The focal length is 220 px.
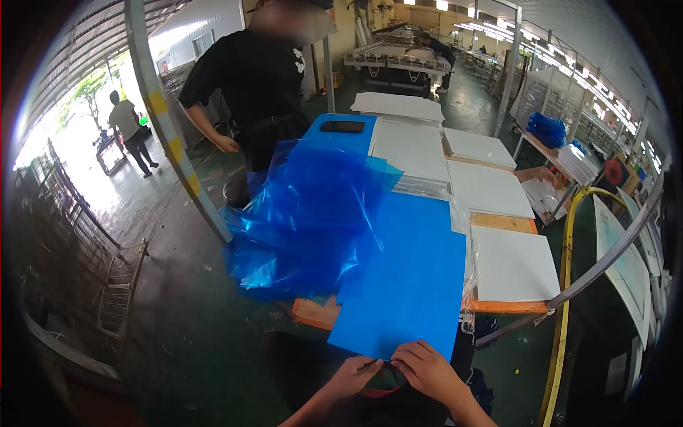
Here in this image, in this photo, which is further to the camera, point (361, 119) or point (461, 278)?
point (361, 119)

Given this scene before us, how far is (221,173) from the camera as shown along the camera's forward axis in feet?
6.64

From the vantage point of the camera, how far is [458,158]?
0.83 metres

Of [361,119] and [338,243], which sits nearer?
[338,243]

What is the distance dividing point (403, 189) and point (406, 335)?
39.4cm

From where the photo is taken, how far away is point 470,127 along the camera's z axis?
2461mm

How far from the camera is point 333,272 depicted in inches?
18.19

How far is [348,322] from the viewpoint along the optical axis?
39.6cm

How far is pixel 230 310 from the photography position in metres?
1.14

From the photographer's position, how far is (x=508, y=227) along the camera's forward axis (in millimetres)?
595

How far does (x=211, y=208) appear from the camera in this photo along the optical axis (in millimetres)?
416

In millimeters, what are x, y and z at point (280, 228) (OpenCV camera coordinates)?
(-145, 19, 477)

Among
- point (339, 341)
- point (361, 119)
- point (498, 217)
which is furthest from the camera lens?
point (361, 119)

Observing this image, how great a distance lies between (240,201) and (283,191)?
1.420ft

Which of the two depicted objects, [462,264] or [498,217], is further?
[498,217]

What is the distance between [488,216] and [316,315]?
0.89m

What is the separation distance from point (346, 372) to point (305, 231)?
300 mm

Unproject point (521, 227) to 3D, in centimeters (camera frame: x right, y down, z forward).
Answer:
(63.7, 2.6, 59.5)

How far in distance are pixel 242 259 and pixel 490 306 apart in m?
0.65

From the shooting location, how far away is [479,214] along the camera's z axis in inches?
24.16

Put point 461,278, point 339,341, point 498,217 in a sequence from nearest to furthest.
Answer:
point 339,341
point 461,278
point 498,217

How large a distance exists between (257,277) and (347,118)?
69.1 cm

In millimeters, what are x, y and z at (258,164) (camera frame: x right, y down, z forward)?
(-306, -195, 713)
